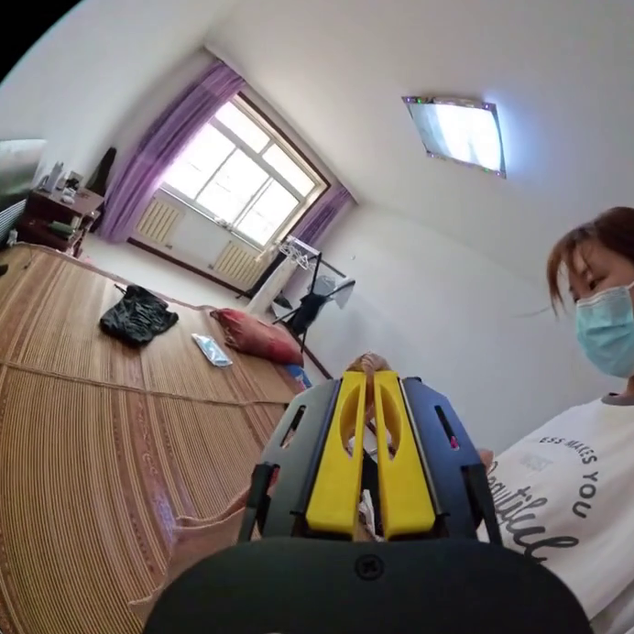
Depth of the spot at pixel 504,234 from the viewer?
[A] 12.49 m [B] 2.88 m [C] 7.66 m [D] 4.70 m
[B]

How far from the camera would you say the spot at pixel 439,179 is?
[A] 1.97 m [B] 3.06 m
[B]

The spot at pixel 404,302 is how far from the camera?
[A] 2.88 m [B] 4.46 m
[B]

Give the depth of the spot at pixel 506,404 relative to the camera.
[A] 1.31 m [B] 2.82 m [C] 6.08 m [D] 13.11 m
[B]

